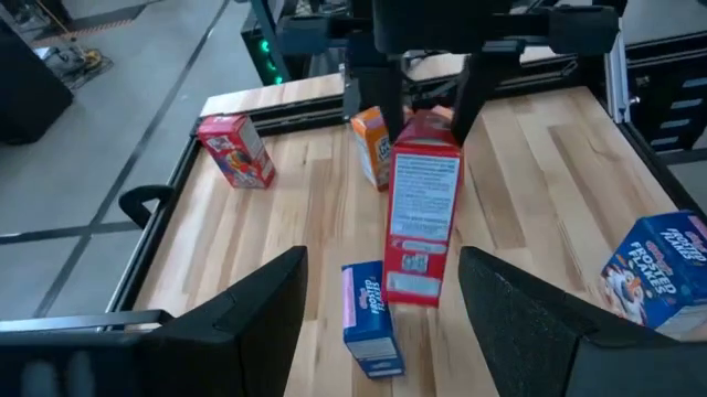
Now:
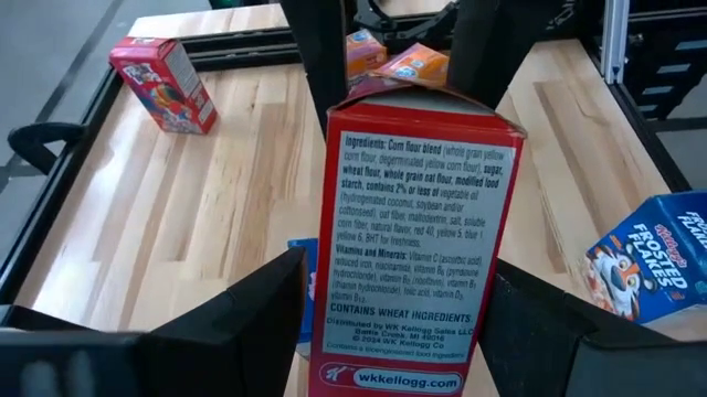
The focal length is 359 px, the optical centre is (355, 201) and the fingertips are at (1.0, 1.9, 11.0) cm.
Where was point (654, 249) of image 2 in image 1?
[648, 262]
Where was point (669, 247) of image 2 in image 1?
[659, 259]
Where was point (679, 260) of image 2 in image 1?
[667, 269]
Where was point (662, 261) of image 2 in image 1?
[655, 272]
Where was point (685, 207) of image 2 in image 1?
[666, 225]
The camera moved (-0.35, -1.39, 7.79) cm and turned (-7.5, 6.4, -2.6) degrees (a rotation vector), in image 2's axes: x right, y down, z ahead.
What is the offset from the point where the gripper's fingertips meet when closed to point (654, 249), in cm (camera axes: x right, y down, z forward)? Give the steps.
Same point in image 1: (648, 262)
Lens distortion: small
Without the rotation = (648, 262) rotated by (7.5, -6.4, 2.6) degrees = (581, 223)
Parallax in x = 581 − 654 = -73 px
Pixels from centre = 581 − 355 = 226 px
Depth = (focal length × move right − pixels from centre × move ahead) ÷ parallax = (359 × (-0.35) − 226 × 7.79) ÷ (-73) = (-125.65 − 1760.54) ÷ (-73) = -1886.19 ÷ (-73) = 25.8 cm
Right of the camera ≈ 21.8 cm
Down from the camera ≈ 3.5 cm
Offset = (right, down, depth) − fingertips = (21.8, 3.5, 25.8) − (1.0, 1.9, 11.0) = (20.8, 1.6, 14.8) cm
Is that point where the fingertips would close? no
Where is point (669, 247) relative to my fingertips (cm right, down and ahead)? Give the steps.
Same point in image 1: (659, 259)
Lens distortion: small
Without the rotation = (659, 259) rotated by (7.5, -6.4, 2.6) degrees = (591, 220)
Parallax in x = 591 − 669 = -78 px
Pixels from centre = 591 − 355 = 236 px
Depth = (focal length × move right − pixels from centre × move ahead) ÷ parallax = (359 × (-0.35) − 236 × 7.79) ÷ (-78) = (-125.65 − 1838.44) ÷ (-78) = -1964.09 ÷ (-78) = 25.2 cm
Right of the camera ≈ 22.4 cm
Down from the camera ≈ 3.3 cm
Offset = (right, down, depth) − fingertips = (22.4, 3.3, 25.2) − (1.0, 1.9, 11.0) = (21.4, 1.4, 14.2) cm
Is that point where the fingertips would close? no
